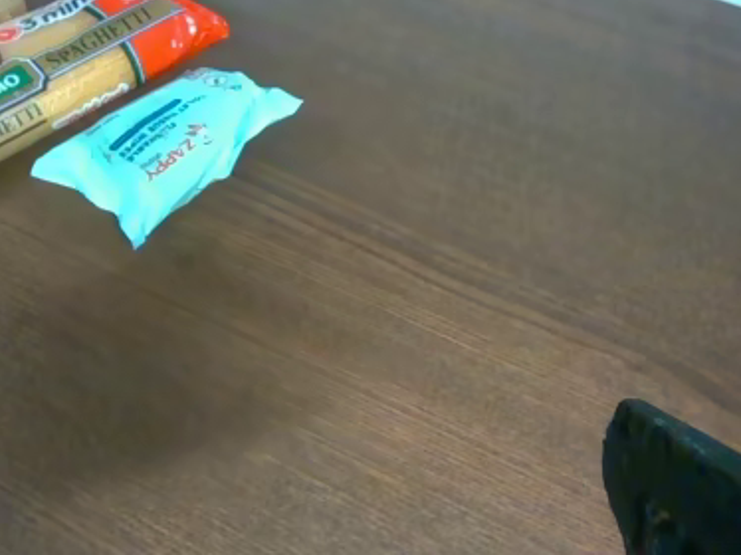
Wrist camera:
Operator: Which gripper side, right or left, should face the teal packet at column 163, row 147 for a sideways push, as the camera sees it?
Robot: left
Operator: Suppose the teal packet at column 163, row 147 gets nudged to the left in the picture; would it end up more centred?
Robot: no
